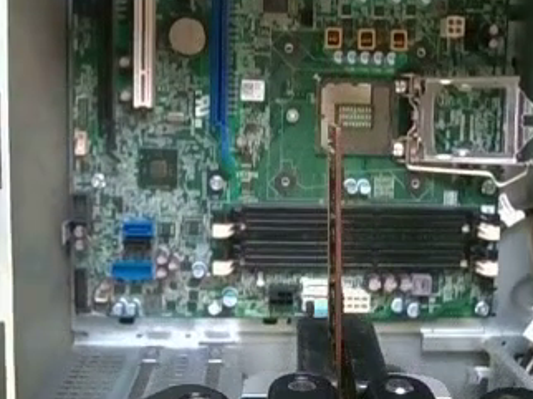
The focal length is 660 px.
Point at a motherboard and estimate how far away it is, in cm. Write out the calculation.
Location: (239, 30)
Edge pixels: (72, 90), (506, 97)
Size in the image = √((506 − 72)² + (97 − 90)²) = 434 px
Actual size ≈ 24.4 cm
Distance from the camera = focal length × actual size / size in the image = 660 × 24.4 / 434 = 37.1 cm
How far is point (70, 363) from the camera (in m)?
0.362
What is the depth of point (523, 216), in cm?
38.3
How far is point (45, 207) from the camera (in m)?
0.332
